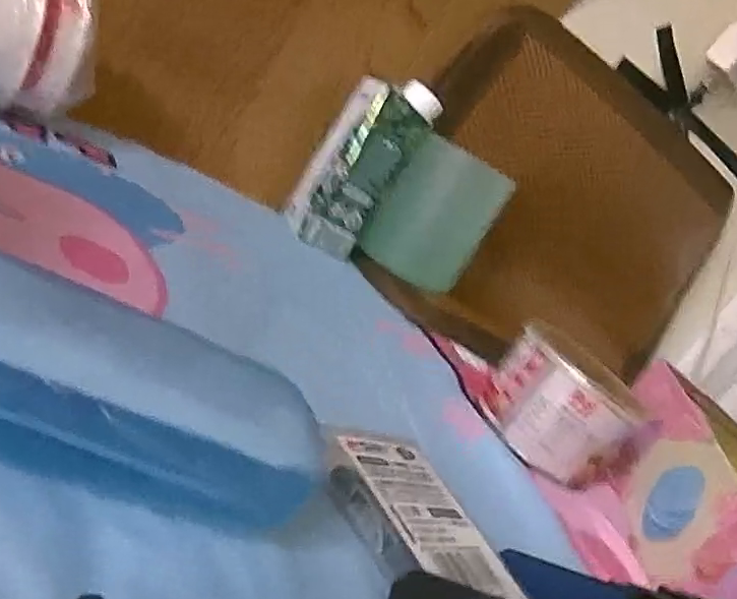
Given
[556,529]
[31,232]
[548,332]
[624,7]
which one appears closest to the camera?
[31,232]

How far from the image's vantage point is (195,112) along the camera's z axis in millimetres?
520

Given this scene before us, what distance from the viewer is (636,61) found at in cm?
61.8

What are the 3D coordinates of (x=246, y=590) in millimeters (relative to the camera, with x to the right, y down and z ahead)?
(-31, 75, 184)

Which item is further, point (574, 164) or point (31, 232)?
point (574, 164)

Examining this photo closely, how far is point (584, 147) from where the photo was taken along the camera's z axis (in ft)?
2.02

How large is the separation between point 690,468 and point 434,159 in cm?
26.4

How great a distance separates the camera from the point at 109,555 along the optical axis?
164 millimetres

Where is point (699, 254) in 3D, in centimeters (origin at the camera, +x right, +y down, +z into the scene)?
(33.5, -5.5, 71.7)

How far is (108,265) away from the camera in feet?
0.95

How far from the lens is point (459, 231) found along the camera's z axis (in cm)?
54.0

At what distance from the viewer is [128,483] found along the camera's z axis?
0.18 meters

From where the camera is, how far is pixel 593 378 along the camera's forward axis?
385 mm

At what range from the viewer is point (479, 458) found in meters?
0.34

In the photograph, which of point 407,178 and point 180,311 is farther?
point 407,178

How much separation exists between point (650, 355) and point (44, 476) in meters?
0.70

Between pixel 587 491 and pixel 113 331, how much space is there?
303 millimetres

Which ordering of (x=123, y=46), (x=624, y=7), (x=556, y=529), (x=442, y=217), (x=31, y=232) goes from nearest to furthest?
1. (x=31, y=232)
2. (x=556, y=529)
3. (x=123, y=46)
4. (x=442, y=217)
5. (x=624, y=7)

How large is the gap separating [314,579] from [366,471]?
0.05 metres

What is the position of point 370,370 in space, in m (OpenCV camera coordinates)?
(0.001, 0.034, 0.364)

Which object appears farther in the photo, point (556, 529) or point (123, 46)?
point (123, 46)

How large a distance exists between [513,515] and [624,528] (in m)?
0.11

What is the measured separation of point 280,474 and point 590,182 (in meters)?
0.52
